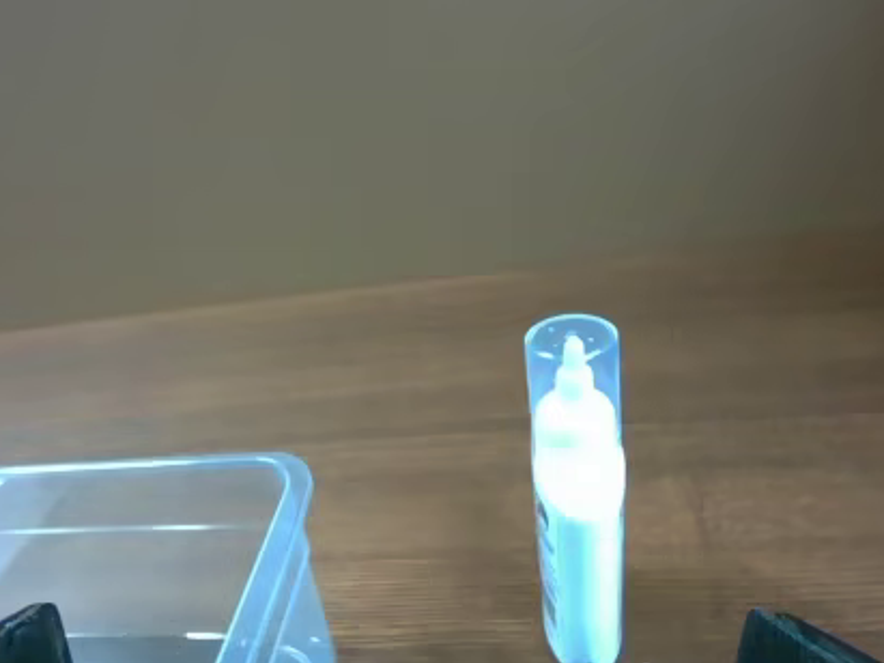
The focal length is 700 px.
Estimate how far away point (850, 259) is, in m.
0.51
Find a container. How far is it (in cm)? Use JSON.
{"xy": [158, 545], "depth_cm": 29.8}
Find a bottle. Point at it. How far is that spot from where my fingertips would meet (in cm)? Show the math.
Where the fingertips would meet: pixel (419, 641), depth ≈ 9.5 cm
Bottle: pixel (583, 571), depth ≈ 23.3 cm
Forward = object depth - fingertip depth = 23.3 - 9.5 = 13.8 cm
Right of the fingertips ≈ 5.5 cm
Down from the fingertips ≈ 2.7 cm
Total distance = sqrt(forward^2 + right^2 + down^2) = sqrt(13.8^2 + 5.5^2 + 2.7^2) = 15.1 cm
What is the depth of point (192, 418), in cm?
48.6
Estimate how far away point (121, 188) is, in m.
0.59
